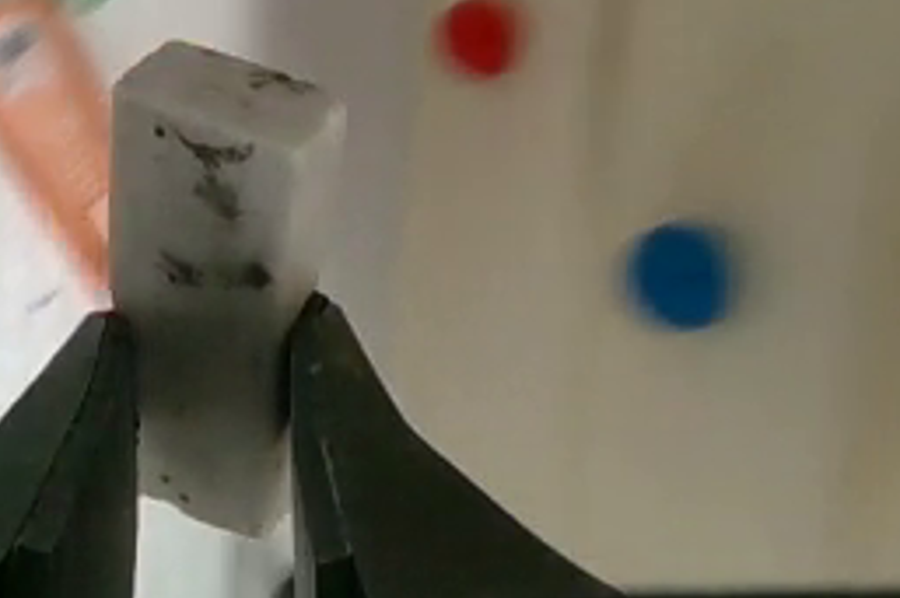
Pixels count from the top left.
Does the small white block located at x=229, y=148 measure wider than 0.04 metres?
no

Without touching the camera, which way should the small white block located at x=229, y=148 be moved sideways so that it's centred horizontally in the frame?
right

